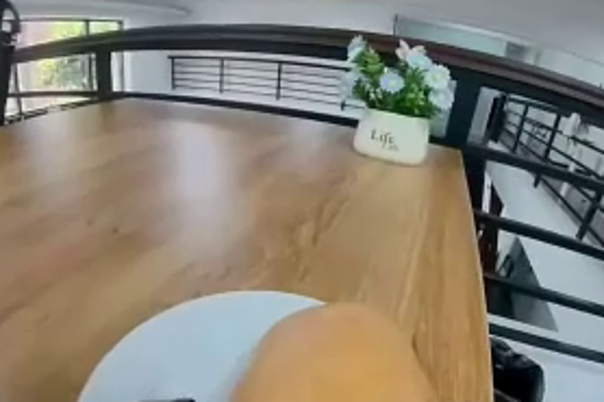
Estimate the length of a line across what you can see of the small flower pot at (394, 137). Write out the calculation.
Physical size: about 11.2 cm
Edges: (357, 131), (426, 143)
Size in pixels = sqrt((426 - 357)^2 + (143 - 131)^2) = 70 px
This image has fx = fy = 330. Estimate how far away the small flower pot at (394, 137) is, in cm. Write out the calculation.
Distance = focal length * physical size / size in pixels = 330 * 11.2 / 70 = 52.8 cm
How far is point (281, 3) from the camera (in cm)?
531.9
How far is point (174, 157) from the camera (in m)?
0.42
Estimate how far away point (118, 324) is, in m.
0.17
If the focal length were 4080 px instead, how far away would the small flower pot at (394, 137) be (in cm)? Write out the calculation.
Distance = focal length * physical size / size in pixels = 4080 * 11.2 / 70 = 652.8 cm
